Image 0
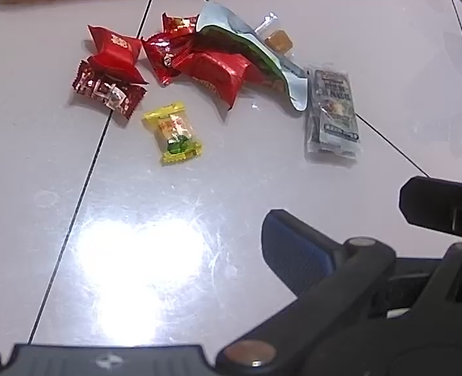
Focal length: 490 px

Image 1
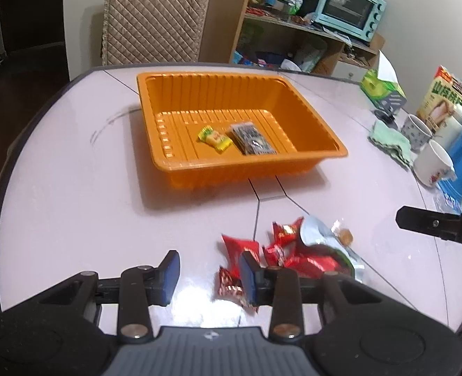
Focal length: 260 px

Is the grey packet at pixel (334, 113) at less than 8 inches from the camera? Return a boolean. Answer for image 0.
False
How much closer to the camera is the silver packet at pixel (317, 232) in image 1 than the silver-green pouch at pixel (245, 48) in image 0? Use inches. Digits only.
3.3
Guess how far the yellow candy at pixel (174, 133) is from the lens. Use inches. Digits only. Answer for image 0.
13.9
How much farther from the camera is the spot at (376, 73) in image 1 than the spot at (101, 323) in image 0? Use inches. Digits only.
15.4
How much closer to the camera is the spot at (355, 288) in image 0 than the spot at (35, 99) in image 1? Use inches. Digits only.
52.6
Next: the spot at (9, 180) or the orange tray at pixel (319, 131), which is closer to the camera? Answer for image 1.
spot at (9, 180)
